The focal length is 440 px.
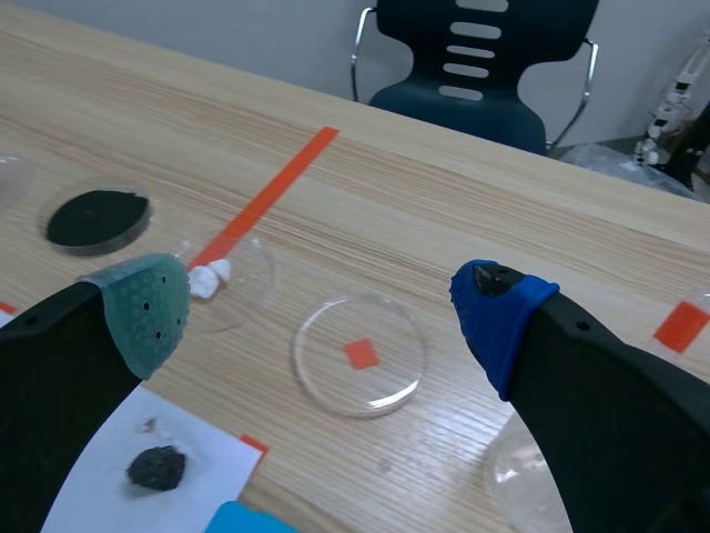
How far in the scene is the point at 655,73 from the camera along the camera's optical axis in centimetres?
148.9

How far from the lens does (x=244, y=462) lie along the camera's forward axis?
0.839 ft

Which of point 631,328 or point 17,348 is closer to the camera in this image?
point 17,348

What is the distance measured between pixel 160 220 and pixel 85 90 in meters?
0.262

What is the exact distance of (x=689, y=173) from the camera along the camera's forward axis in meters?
1.569

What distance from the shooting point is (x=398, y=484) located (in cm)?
25.4

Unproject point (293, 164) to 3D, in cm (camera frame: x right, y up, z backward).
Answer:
(-6.9, 10.0, -43.9)

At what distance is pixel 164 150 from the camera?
44.5 cm

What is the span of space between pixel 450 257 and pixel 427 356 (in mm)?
99

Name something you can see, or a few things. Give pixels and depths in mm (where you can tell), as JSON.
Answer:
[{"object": "clear beaker", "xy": [521, 489]}, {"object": "red-marked dish", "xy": [361, 355], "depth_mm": 306}]

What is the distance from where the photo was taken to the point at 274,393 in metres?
0.286

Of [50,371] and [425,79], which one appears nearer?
[50,371]

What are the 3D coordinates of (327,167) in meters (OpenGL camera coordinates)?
(-0.034, 0.098, -0.438)

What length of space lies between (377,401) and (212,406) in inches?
4.20

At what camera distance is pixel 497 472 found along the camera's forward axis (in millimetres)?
258

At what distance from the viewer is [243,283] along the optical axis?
34.1 cm

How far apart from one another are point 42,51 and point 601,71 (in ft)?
5.177

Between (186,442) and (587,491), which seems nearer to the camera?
(587,491)
